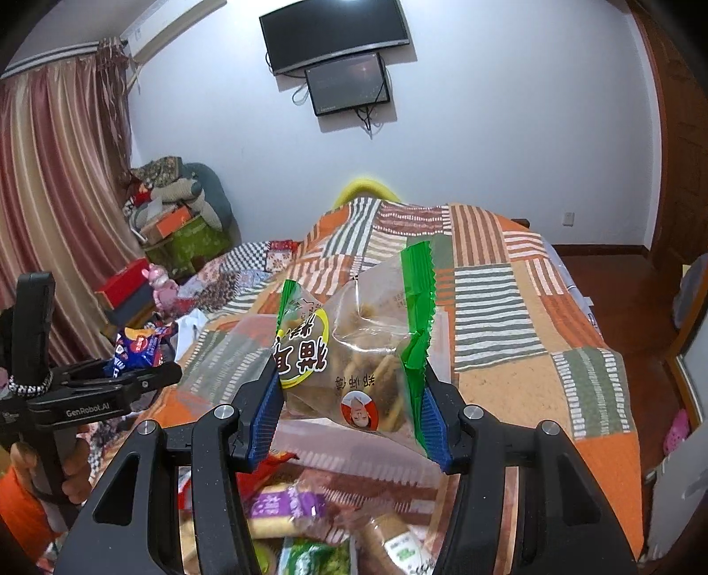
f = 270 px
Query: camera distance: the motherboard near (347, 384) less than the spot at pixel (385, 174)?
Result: I can't spot any motherboard.
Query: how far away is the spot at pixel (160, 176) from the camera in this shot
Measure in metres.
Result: 1.45 meters
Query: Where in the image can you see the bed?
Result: (508, 309)
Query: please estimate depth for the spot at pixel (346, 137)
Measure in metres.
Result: 1.30 meters
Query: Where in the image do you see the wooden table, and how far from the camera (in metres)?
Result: No wooden table in view, so I can't say.
